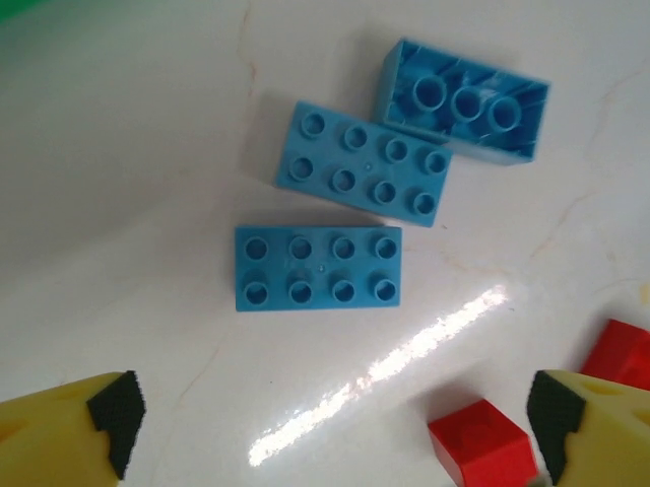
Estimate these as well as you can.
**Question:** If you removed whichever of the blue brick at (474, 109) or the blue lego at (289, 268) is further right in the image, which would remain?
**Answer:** the blue lego

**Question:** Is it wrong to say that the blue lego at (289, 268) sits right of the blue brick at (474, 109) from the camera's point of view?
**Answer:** yes

